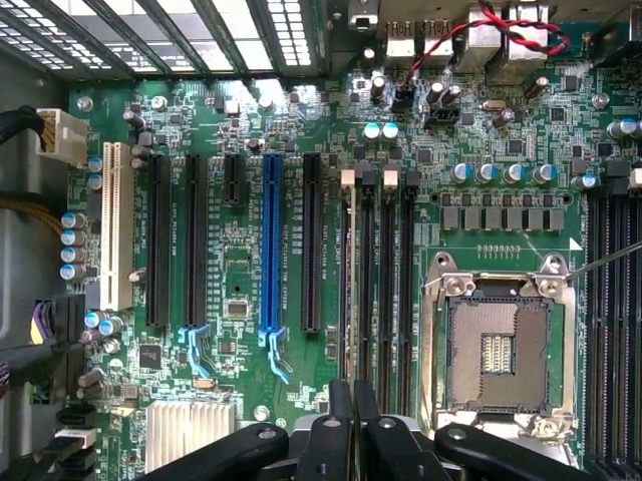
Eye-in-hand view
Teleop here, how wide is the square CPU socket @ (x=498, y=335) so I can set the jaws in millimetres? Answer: Around 49 millimetres
